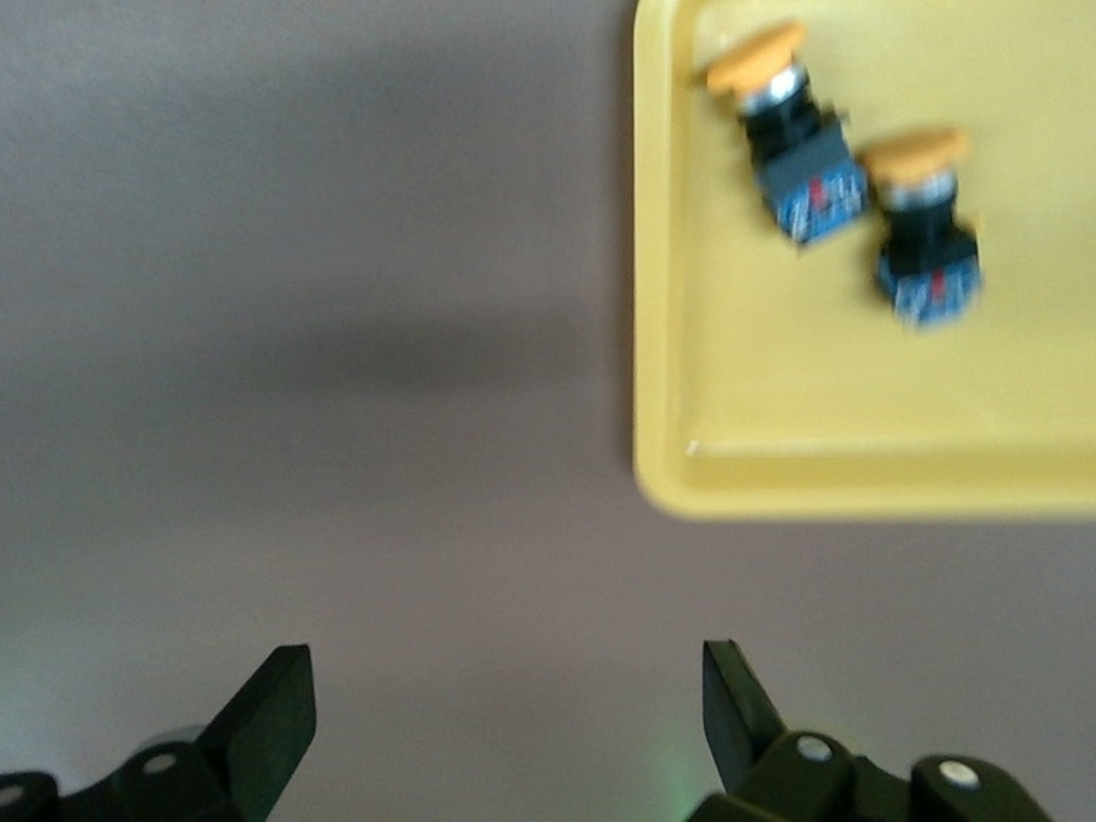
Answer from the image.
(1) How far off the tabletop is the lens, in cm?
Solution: 30.4
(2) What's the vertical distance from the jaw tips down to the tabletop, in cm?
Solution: 19.6
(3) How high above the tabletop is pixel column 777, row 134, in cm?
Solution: 2.4
